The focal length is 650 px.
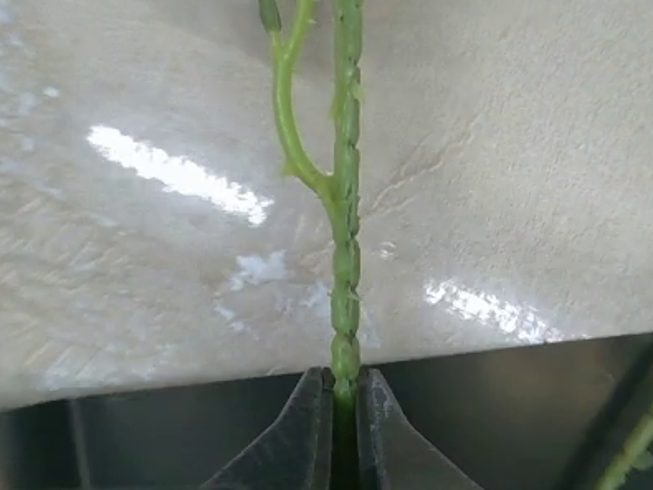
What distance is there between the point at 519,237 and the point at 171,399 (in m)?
0.107

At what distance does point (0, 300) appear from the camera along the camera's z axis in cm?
18.8

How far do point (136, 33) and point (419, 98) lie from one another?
0.269ft

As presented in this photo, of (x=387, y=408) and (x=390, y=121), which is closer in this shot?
(x=387, y=408)

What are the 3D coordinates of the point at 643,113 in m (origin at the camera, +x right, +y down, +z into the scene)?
(0.088, -0.036, 0.179)

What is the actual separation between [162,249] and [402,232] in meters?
0.068

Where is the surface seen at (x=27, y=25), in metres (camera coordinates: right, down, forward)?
(-0.085, -0.062, 0.194)

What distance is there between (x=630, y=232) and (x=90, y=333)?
0.154 metres

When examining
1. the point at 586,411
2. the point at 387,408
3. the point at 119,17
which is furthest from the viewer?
the point at 119,17

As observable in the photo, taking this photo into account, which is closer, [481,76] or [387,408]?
[387,408]

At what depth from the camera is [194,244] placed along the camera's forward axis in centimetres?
18.6

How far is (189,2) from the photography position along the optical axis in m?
0.191

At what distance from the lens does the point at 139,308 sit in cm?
18.5

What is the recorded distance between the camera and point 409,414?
0.575 ft

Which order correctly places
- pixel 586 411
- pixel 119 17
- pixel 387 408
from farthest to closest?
pixel 119 17 → pixel 586 411 → pixel 387 408

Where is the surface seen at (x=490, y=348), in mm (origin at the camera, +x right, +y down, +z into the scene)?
(45, 29, 177)

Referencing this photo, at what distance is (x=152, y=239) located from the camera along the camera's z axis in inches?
7.35

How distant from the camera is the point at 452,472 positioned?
0.276ft

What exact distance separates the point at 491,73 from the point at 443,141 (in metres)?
0.023

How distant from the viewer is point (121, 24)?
192 millimetres

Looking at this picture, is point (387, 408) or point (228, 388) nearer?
point (387, 408)

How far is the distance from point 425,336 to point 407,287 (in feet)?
0.048

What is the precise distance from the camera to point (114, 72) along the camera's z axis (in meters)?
0.191
